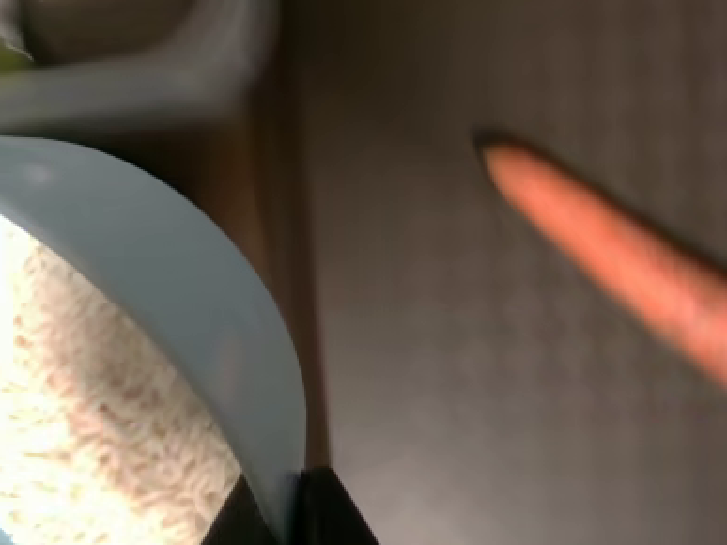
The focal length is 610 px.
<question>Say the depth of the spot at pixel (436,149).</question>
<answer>About 0.222m from the camera.</answer>
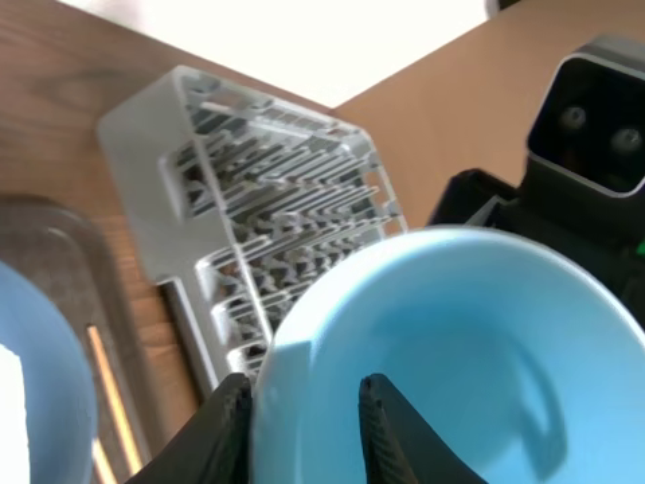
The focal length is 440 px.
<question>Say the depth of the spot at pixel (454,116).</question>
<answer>About 0.894m from the camera.</answer>
